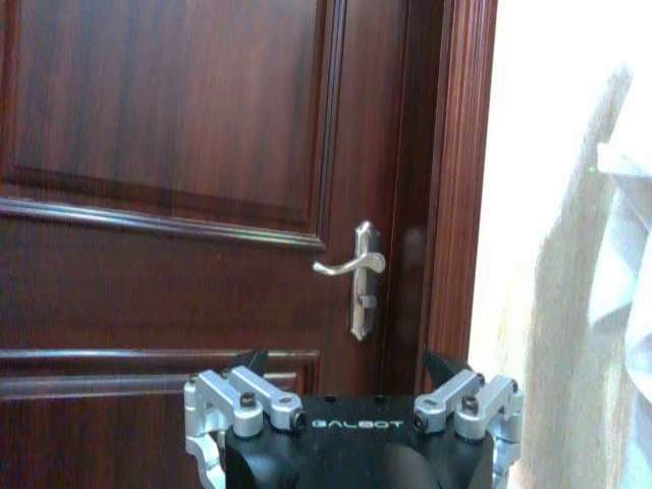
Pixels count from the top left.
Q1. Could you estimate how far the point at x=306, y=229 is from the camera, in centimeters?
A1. 51.2 centimeters, roughly.

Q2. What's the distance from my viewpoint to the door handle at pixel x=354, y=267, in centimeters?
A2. Depth: 48.7 centimeters.

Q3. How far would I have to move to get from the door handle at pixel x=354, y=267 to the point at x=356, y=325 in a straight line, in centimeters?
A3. I'd say 8.9 centimeters.

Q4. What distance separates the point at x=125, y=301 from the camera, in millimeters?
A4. I'd estimate 428 millimeters.

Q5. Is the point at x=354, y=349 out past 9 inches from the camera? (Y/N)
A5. Y

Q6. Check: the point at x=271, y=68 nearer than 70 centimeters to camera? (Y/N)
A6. Y

